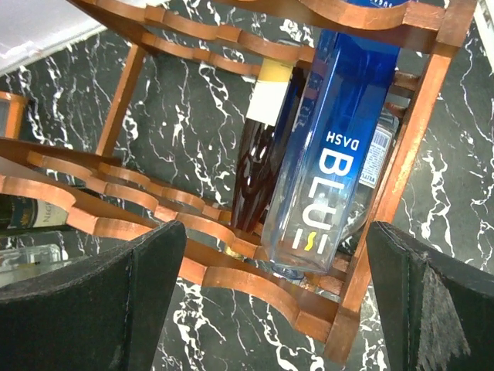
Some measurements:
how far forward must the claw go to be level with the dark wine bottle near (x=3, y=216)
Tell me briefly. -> 154 millimeters from the fingertips.
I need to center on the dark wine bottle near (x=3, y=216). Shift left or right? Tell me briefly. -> Left!
